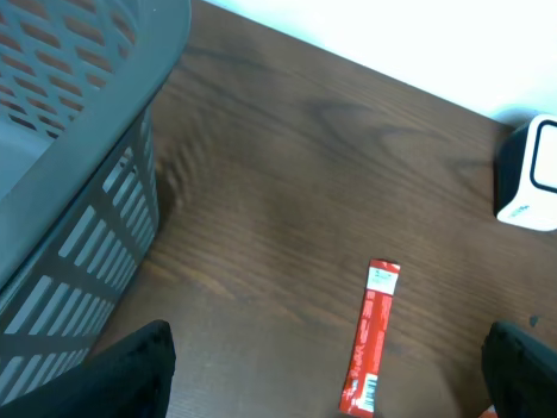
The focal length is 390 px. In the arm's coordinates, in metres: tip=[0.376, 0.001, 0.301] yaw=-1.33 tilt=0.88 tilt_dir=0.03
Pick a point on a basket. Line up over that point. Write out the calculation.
Basket: at (61, 55)
Spot straight below the gripper: (245, 359)
Offset right in the image ≈ -0.146 m
Offset up in the image ≈ 0.177 m
Image right, in the arm's axes = (cos(yaw), sin(yaw)) = (cos(-1.33), sin(-1.33)) = (0.238, -0.971)
Image up, in the arm's axes = (-sin(yaw), cos(yaw)) = (0.971, 0.238)
Move = offset right * image right + offset up * image up = -0.146 * (0.238, -0.971) + 0.177 * (0.971, 0.238) = (0.137, 0.184) m
New position = tip + move = (0.376, 0.001) + (0.137, 0.184) = (0.513, 0.185) m
Distance to move = sqrt(0.137^2 + 0.184^2) = 0.229 m
Lined up to begin with (within 0.02 m)? 0.229 >= 0.02, so no
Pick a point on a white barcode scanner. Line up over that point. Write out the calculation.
White barcode scanner: at (543, 156)
Spot straight below the gripper: (245, 359)
Offset right in the image ≈ 0.318 m
Offset up in the image ≈ 0.227 m
Image right, in the arm's axes = (cos(yaw), sin(yaw)) = (cos(-1.33), sin(-1.33)) = (0.238, -0.971)
Image up, in the arm's axes = (-sin(yaw), cos(yaw)) = (0.971, 0.238)
Move = offset right * image right + offset up * image up = 0.318 * (0.238, -0.971) + 0.227 * (0.971, 0.238) = (0.296, -0.255) m
New position = tip + move = (0.376, 0.001) + (0.296, -0.255) = (0.672, -0.254) m
Distance to move = sqrt(0.296^2 + (-0.255)^2) = 0.391 m
Lined up to begin with (within 0.02 m)? 0.391 >= 0.02, so no
